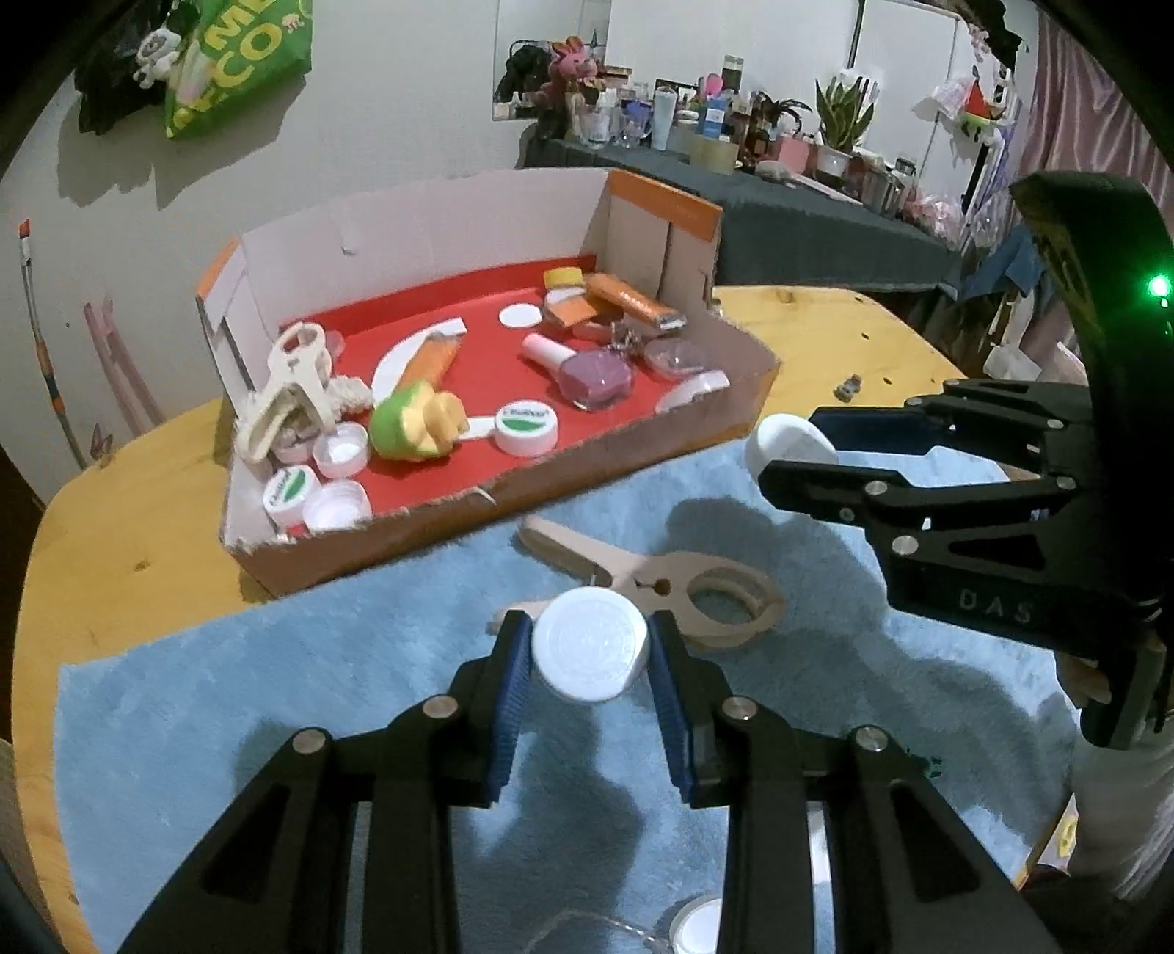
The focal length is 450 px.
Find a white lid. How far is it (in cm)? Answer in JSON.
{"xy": [593, 634], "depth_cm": 11.2}
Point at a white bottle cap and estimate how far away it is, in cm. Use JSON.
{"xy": [523, 425], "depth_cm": 21.3}
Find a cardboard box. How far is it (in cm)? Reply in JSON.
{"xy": [340, 253], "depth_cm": 23.4}
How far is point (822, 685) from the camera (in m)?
0.164
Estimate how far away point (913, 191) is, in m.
0.798
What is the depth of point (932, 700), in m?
0.157
